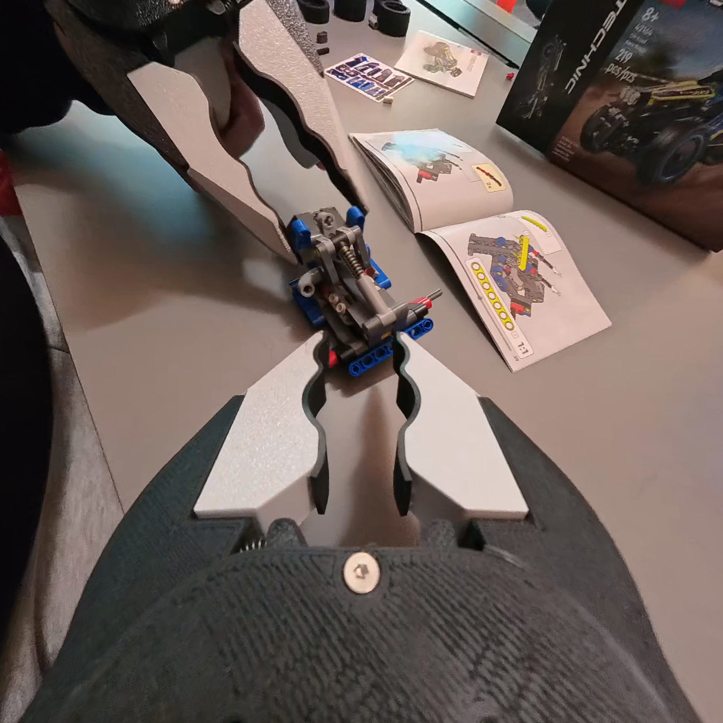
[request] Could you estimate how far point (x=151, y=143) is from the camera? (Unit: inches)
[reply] Its depth is about 5.4 in.
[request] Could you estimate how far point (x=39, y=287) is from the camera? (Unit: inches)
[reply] Its depth is about 8.2 in.
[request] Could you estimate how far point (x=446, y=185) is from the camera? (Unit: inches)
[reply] Its depth is about 9.9 in.
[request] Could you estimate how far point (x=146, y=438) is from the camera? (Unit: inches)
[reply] Its depth is about 5.8 in.
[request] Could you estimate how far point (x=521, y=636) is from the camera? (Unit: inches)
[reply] Its depth is about 1.7 in.
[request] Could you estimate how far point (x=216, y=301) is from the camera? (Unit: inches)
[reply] Its depth is about 7.4 in.
